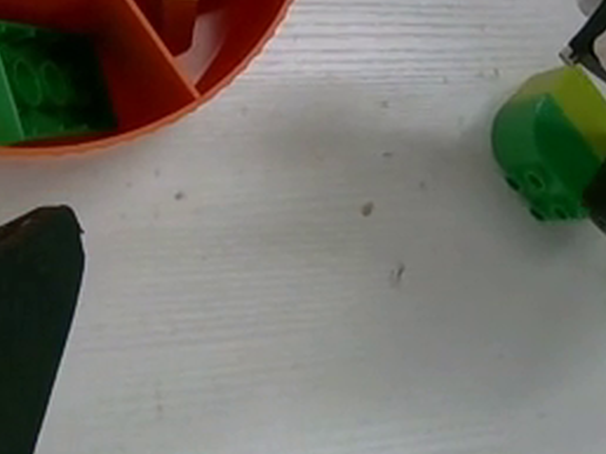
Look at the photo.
> Which one is less deep in the scene, point 315,419 or point 3,10?
a. point 315,419
b. point 3,10
b
> In this image, is point 299,311 over 800 millimeters away from the camera?
a. Yes
b. No
b
> What is the Euclidean distance between point 264,405 and point 452,161?
a. 117 millimeters
b. 492 millimeters
c. 239 millimeters
a
> What's the z-distance of point 264,405 from the camera?
a. 218 millimeters
b. 335 millimeters
b
> depth from camera for point 320,203
a. 206 millimeters
b. 343 millimeters
c. 124 millimeters
b
> What's the length of the vector from point 3,10 to point 240,410?
a. 390 millimeters
b. 102 millimeters
c. 160 millimeters
d. 250 millimeters
c
